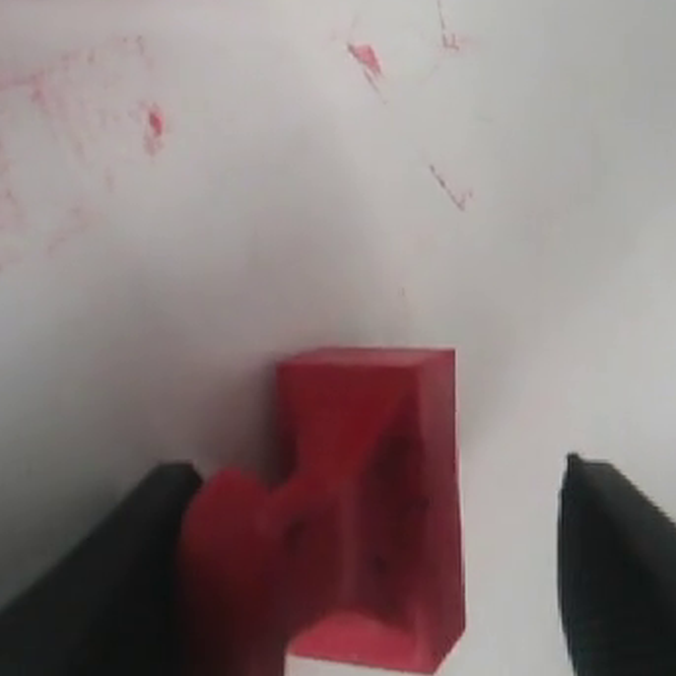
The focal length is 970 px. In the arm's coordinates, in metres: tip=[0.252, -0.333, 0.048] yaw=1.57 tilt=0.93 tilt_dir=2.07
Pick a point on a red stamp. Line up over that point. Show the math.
Red stamp: pixel (367, 525)
Spot straight below the gripper: (368, 529)
Error right in the image ≈ 0.001 m
Error up in the image ≈ 0.000 m
Image right, in the arm's axes = (cos(yaw), sin(yaw)) = (cos(1.57), sin(1.57)) = (0.001, 1.000)
Image up, in the arm's axes = (-sin(yaw), cos(yaw)) = (-1.000, 0.001)
Move = error right × image right + error up × image up = 0.001 × (0.001, 1.000) + 0.000 × (-1.000, 0.001) = (0.000, 0.001) m
Goal = tip + move = (0.252, -0.333) + (0.000, 0.001) = (0.252, -0.332) m
Length of the move = √(0.000² + 0.001²) = 0.001 m
Lined up before moving (within 0.02 m)? 0.001 < 0.02, so yes
